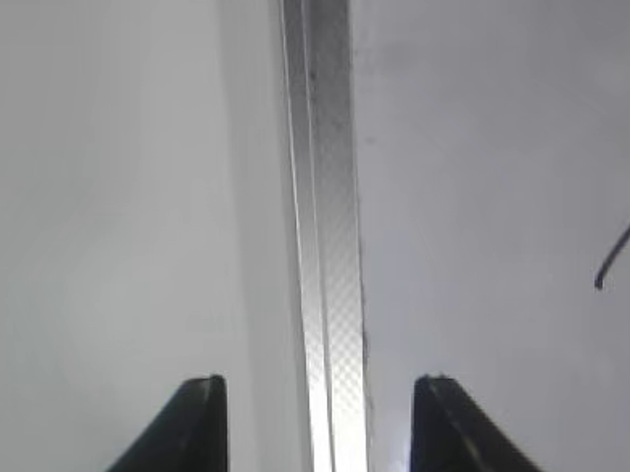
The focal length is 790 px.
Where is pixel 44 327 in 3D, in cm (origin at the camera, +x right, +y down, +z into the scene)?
(-7.7, 2.6, 22.5)

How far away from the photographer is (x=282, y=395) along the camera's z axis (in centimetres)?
23.7

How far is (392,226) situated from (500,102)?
4.3cm

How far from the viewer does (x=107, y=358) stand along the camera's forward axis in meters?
0.230

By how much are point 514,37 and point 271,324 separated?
102mm

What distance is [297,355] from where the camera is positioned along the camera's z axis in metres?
0.232

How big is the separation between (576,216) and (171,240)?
0.111m

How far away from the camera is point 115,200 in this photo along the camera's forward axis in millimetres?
211

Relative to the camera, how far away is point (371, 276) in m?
0.222

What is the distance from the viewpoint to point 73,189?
0.687 ft

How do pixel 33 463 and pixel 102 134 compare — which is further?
pixel 33 463

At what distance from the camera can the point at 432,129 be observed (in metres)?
0.207

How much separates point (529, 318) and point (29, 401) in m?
0.148

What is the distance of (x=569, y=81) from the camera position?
0.669 ft

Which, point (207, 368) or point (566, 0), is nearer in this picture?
point (566, 0)

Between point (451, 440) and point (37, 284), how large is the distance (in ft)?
0.509

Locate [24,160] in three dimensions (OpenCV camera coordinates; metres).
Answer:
(-0.075, -0.020, 0.206)

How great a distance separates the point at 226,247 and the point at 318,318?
3.4cm

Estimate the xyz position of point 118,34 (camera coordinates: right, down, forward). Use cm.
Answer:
(-4.8, -5.0, 19.5)

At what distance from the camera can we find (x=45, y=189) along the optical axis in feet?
0.686
